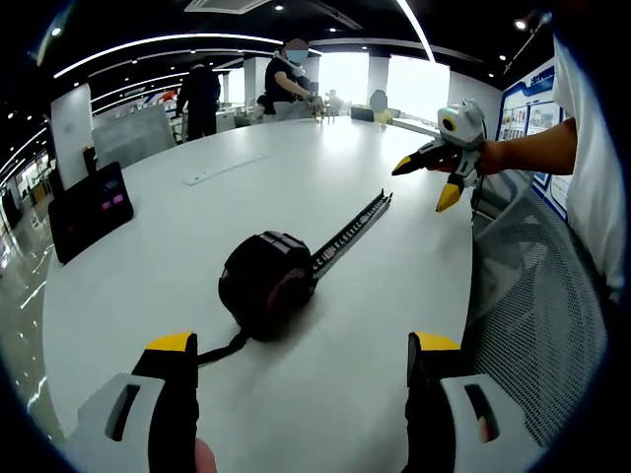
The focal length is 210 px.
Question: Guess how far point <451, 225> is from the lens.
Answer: around 35.1cm

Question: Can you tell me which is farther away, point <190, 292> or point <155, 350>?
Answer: point <190, 292>

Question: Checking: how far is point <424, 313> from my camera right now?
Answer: around 20.4cm

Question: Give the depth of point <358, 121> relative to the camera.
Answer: around 156.9cm

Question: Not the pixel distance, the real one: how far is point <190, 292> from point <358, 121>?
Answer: around 181.9cm

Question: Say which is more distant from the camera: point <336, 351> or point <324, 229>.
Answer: point <324, 229>

